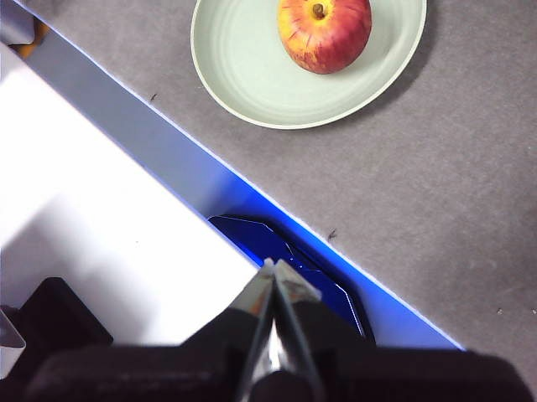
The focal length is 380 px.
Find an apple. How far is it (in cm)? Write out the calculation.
Location: (323, 33)
Endpoints: (280, 36), (368, 36)
Size in pixels = 368 - 280 = 88 px
Physical size: about 6.5 cm
Depth = focal length * physical size / size in pixels = 380 * 6.5 / 88 = 28.1 cm
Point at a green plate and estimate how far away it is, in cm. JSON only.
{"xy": [245, 69], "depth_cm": 35.5}
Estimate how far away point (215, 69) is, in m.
0.358
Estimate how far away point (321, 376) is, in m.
0.069
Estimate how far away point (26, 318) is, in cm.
35.6
